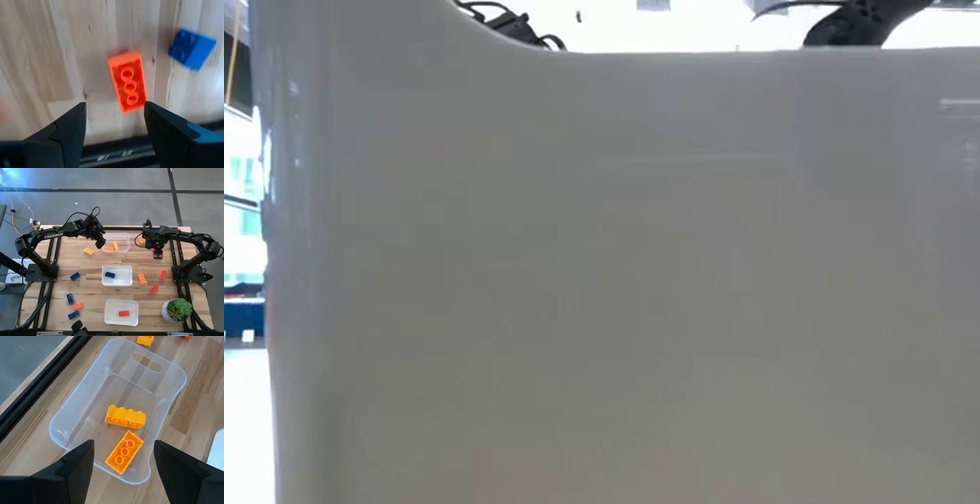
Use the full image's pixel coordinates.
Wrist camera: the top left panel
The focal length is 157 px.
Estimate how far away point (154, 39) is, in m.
0.170
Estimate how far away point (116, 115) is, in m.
0.216
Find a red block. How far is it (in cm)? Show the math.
Pixel: (128, 85)
Endpoints: (114, 85), (144, 77)
Apparent size = √((144 - 114)² + (85 - 77)²) = 31 px
Actual size ≈ 3.2 cm
Depth = focal length · actual size / apparent size = 157 · 3.2 / 31 = 16.2 cm
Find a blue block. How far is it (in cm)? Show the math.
Pixel: (192, 48)
Endpoints: (173, 41), (207, 56)
Apparent size = √((207 - 173)² + (56 - 41)²) = 37 px
Actual size ≈ 3.6 cm
Depth = focal length · actual size / apparent size = 157 · 3.6 / 37 = 15.3 cm
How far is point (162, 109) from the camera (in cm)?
9.1
